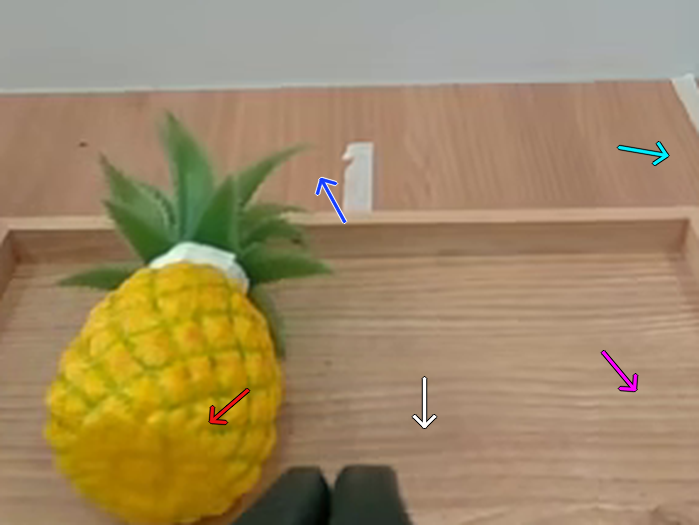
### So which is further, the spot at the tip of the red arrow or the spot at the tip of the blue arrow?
the spot at the tip of the blue arrow

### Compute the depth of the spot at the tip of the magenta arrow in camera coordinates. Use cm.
28.6 cm

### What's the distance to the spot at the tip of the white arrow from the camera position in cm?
28.1 cm

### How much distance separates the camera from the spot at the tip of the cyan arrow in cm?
41.2 cm

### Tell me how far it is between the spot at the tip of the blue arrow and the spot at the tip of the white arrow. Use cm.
15.8 cm

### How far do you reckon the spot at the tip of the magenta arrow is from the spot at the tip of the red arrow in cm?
13.4 cm

